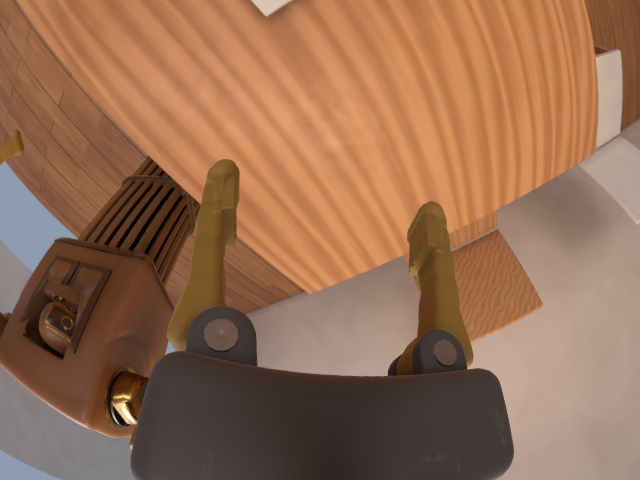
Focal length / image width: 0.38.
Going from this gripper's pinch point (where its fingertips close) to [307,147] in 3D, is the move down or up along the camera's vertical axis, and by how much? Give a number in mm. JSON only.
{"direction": "up", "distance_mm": 113}

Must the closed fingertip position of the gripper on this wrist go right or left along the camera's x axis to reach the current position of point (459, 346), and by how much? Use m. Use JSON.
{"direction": "right", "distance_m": 0.039}

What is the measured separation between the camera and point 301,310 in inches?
70.44

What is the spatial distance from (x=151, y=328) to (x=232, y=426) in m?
0.515

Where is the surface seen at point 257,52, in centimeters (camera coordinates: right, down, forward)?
(-7.9, -23.7, 23.8)

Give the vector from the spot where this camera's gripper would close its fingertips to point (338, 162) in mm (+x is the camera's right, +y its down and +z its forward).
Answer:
(22, -95, 225)

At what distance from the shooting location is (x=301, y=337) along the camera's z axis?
1.627m

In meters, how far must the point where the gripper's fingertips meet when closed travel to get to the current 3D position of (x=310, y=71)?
0.232

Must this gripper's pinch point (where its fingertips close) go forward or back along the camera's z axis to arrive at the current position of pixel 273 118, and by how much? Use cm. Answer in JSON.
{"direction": "forward", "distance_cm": 17.2}

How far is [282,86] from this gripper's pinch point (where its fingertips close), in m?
0.234

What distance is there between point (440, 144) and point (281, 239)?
33.3 cm

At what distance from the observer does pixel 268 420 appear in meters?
0.033

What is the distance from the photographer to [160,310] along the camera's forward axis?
442 mm

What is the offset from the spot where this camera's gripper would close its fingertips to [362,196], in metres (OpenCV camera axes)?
(0.066, -0.051, 0.270)

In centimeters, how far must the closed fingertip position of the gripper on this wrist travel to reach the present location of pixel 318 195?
27.1

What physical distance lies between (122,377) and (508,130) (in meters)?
0.777

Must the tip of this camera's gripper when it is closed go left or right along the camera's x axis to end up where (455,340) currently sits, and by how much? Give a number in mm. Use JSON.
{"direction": "right", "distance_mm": 38}

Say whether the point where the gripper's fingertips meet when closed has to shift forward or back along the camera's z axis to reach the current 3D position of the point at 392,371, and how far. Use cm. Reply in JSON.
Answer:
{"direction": "back", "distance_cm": 5.9}

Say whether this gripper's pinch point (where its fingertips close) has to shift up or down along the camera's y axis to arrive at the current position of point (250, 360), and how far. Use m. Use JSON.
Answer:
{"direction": "down", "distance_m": 0.051}

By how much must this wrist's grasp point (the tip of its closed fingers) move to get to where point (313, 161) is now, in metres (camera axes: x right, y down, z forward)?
(-0.016, -0.096, 0.222)
